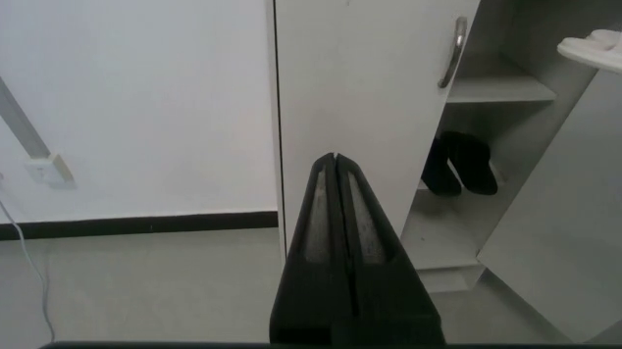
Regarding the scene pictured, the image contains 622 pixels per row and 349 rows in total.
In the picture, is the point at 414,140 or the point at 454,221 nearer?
the point at 414,140

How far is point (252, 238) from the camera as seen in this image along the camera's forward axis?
1024mm

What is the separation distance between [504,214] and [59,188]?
1167 millimetres

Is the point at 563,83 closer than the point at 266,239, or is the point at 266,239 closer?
the point at 563,83

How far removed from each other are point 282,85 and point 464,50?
0.536 meters

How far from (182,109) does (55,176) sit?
40.4 cm

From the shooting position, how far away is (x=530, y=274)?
28.41 inches

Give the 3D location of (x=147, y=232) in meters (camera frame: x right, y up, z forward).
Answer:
(-0.521, -0.186, 1.014)

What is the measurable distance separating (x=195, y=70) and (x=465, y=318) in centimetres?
94.7

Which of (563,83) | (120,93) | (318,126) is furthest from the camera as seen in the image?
(120,93)

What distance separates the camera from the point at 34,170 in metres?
0.815

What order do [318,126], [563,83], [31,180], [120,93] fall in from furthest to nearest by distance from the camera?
[31,180]
[120,93]
[563,83]
[318,126]

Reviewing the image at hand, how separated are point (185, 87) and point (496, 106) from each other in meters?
0.727

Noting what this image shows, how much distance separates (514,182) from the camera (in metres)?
0.716

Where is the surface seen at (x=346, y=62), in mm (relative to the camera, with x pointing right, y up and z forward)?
(46, 147, 422)

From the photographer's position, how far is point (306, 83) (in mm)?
432

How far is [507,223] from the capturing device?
72.9 centimetres

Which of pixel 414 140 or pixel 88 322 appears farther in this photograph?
pixel 88 322

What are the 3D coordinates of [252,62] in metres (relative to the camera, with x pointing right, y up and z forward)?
(-0.130, 0.248, 0.712)

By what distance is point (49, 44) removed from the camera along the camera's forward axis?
2.141 feet

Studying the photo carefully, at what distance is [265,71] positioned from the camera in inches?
28.39

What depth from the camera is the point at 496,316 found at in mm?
895

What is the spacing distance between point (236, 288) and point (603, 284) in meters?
0.829
